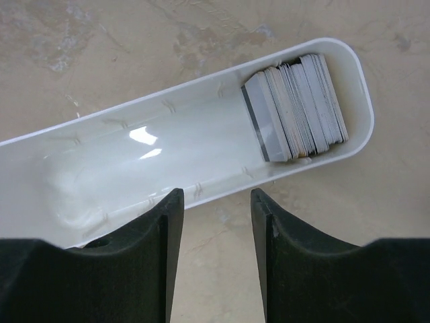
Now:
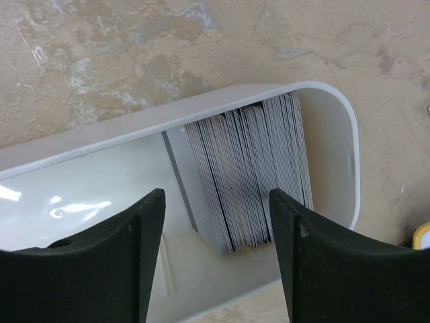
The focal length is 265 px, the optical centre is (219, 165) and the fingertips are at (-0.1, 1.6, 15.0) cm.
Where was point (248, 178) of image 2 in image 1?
[297, 106]
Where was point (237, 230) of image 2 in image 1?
[293, 141]
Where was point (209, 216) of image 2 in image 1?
[273, 130]
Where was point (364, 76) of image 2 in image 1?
[386, 55]
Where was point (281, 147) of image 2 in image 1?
[316, 86]
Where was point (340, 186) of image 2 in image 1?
[360, 109]
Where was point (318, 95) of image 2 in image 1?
[333, 50]
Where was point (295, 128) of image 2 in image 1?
[324, 75]
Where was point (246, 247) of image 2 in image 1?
[300, 155]
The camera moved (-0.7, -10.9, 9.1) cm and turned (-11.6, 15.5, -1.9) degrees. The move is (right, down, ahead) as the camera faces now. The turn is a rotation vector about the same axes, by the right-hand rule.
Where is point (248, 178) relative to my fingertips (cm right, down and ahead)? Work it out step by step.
Match in image 1: (297, 106)
Lens distortion: small
With the camera's turn undone = (297, 106) rotated by (11.6, -15.5, 1.9) degrees = (228, 52)
Disparity in y = 52 − 178 = -126 px
Pixels from centre = 52 − 165 = -113 px
Depth = (focal length × move down − pixels from centre × move ahead) / disparity = (265 × (-10.9) − (-113) × 9.1) / (-126) = (-2888.5 − (-1028.3)) / (-126) = -1860.2 / (-126) = 14.8 cm
Right of the camera = (x − centre x) × depth / focal length = (248 − 219) × 14.8 / 265 = 1.6 cm
Down from the camera = (y − centre y) × depth / focal length = (178 − 165) × 14.8 / 265 = 0.7 cm
Offset = (right, down, depth) − fingertips = (1.6, 0.7, 14.8) − (-0.1, 1.6, 15.0) = (1.7, -0.9, -0.2) cm
If I closed now, would that point be between the fingertips? maybe
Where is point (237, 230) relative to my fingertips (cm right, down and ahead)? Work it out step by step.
Match in image 1: (293, 141)
Lens distortion: small
With the camera's turn undone = (293, 141) rotated by (11.6, -15.5, 1.9) degrees = (222, 88)
Disparity in y = 88 − 230 = -142 px
Pixels from centre = 88 − 165 = -77 px
Depth = (focal length × move down − pixels from centre × move ahead) / disparity = (265 × (-10.9) − (-77) × 9.1) / (-142) = (-2888.5 − (-700.7)) / (-142) = -2187.8 / (-142) = 15.4 cm
Right of the camera = (x − centre x) × depth / focal length = (237 − 219) × 15.4 / 265 = 1.0 cm
Down from the camera = (y − centre y) × depth / focal length = (230 − 165) × 15.4 / 265 = 3.8 cm
Offset = (right, down, depth) − fingertips = (1.0, 3.8, 15.4) − (-0.1, 1.6, 15.0) = (1.1, 2.2, 0.4) cm
If I closed now, would that point be between the fingertips? maybe
